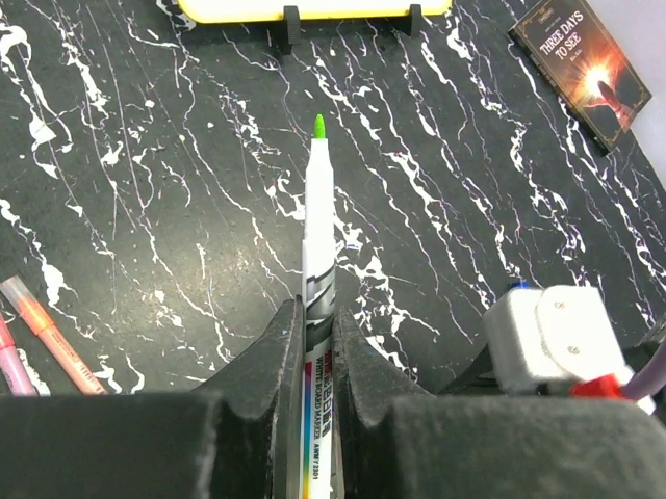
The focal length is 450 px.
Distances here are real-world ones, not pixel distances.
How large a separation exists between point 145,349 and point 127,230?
8.7 centimetres

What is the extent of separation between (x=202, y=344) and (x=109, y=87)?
0.209m

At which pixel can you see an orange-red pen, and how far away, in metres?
[50,334], 0.277 metres

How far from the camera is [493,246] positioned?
1.545 feet

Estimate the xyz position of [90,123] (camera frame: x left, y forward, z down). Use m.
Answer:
(0.180, 0.328, -0.094)

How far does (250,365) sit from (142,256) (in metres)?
0.262

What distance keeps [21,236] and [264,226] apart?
0.169 m

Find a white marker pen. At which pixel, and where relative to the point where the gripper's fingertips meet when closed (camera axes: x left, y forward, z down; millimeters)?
[317, 238], offset (-1, -20, -23)

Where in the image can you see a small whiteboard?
[307, 11]

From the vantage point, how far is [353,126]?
1.417 feet

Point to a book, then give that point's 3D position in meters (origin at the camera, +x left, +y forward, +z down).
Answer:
(584, 69), at (-0.337, 0.607, -0.242)

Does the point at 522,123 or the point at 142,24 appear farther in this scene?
the point at 522,123

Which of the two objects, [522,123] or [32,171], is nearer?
[32,171]

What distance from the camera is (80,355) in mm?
289

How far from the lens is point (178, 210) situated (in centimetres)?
34.1

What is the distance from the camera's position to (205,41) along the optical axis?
0.386 m

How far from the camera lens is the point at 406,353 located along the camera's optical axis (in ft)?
1.296

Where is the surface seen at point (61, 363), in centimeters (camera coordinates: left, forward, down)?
(17.1, 27.7, 7.2)

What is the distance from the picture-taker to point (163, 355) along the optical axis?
1.022ft

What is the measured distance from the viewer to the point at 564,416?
33 millimetres

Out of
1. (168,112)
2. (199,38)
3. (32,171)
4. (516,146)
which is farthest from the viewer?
(516,146)
